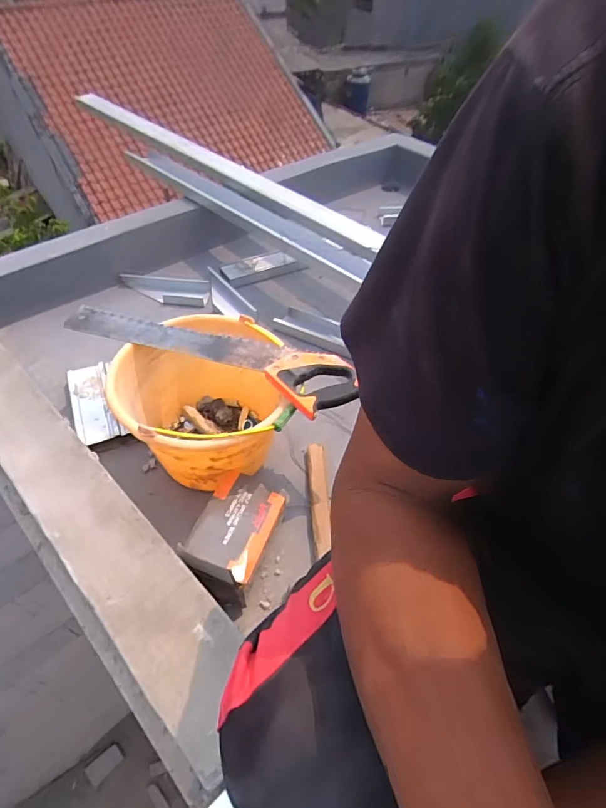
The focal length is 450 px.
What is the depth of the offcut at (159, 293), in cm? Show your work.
Opposite edges: (121, 282), (211, 291)
Actual size ≈ 24.1 cm
Size in pixels = √((211 - 121)² + (291 - 282)²) = 90 px
Distance from the camera = focal length · actual size / size in pixels = 450 · 24.1 / 90 = 120.5 cm
